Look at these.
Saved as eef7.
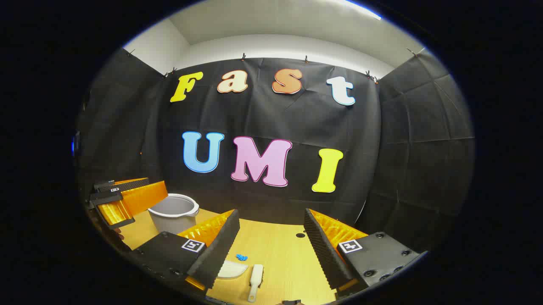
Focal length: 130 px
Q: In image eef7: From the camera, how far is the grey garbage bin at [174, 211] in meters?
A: around 0.321 meters
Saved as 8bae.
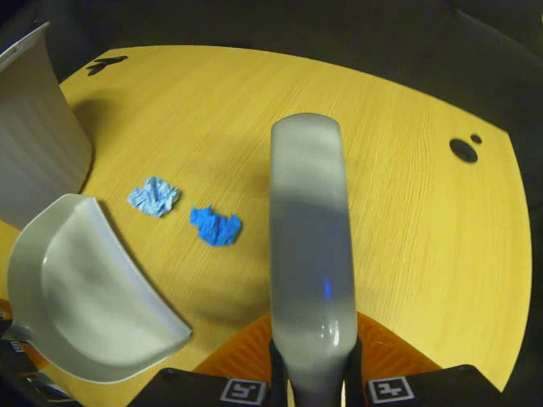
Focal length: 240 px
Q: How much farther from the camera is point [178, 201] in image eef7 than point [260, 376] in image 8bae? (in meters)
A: 0.269 meters
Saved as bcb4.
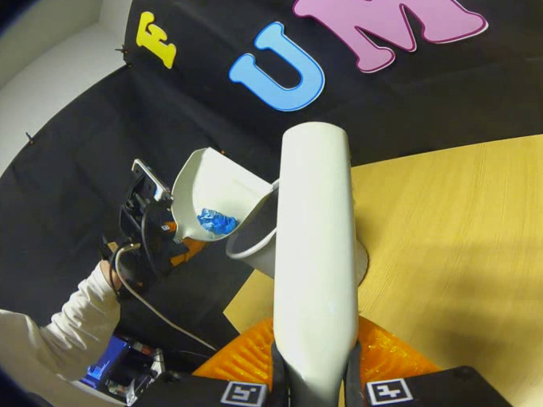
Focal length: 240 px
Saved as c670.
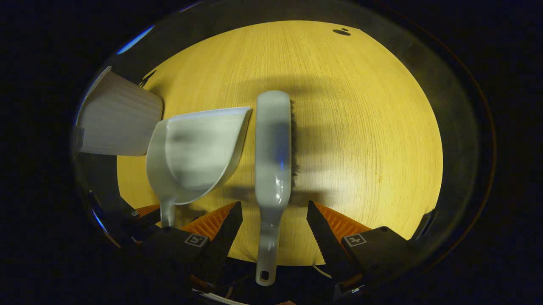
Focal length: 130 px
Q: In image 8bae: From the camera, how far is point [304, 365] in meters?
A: around 0.081 meters
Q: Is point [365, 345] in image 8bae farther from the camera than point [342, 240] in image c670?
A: yes
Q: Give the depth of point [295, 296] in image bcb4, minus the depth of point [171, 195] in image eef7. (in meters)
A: -0.227 meters
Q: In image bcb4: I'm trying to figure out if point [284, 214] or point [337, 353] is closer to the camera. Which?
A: point [337, 353]
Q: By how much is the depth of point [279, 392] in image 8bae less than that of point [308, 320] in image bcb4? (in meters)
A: 0.029 meters
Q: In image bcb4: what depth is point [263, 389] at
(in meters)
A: around 0.056 meters
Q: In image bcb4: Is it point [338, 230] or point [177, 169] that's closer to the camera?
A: point [338, 230]
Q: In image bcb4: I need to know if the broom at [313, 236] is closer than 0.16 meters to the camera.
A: yes
